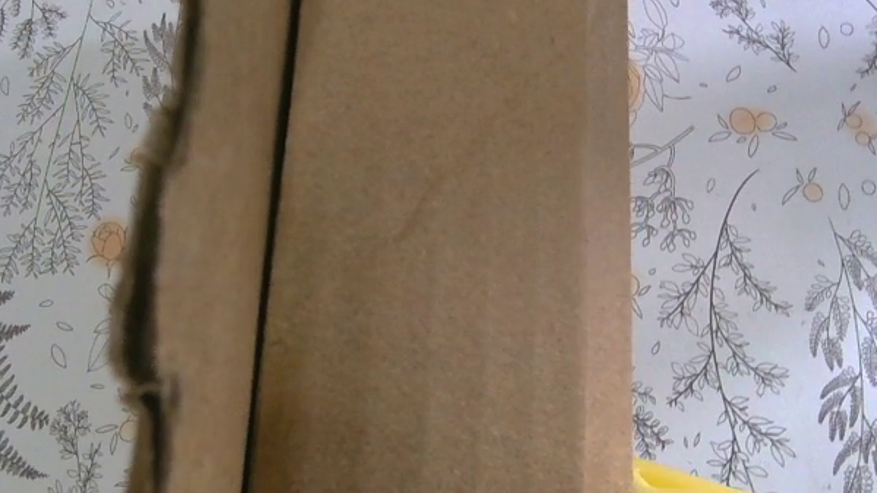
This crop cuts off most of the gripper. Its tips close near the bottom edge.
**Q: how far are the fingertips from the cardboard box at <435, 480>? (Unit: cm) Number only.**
2.6

